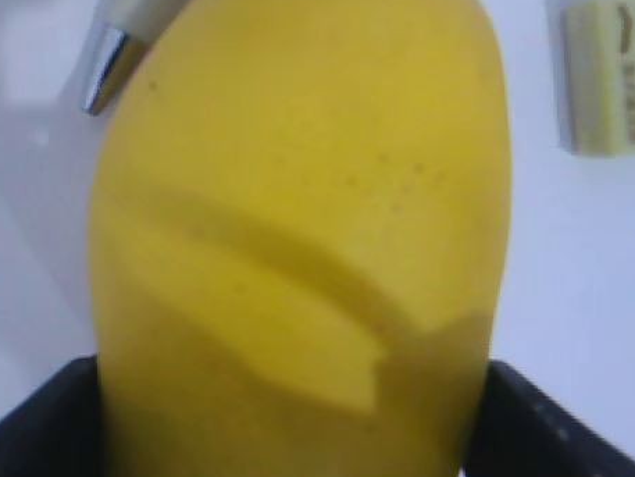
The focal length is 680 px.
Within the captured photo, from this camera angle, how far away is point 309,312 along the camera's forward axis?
83mm

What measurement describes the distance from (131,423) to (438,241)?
1.88 inches

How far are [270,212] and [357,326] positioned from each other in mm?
18

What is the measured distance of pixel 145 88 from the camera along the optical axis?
8.9 cm

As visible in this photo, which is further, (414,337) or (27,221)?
(27,221)

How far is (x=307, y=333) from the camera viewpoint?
83mm

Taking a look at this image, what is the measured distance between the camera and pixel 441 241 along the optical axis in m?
0.088

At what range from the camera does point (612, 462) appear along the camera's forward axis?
0.290 feet

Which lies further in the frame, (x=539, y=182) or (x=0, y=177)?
(x=539, y=182)

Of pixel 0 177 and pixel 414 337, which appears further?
pixel 0 177

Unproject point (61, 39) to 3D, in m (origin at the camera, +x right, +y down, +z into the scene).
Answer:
(-0.047, -0.037, 0.124)

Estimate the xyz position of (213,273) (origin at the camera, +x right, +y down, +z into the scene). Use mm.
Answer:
(-13, 4, 82)

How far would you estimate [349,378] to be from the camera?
0.281 feet

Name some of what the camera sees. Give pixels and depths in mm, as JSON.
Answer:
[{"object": "mango", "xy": [298, 238], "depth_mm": 81}]

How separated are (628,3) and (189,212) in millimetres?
98

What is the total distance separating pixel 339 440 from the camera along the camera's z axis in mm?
87

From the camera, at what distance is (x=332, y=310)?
0.273ft
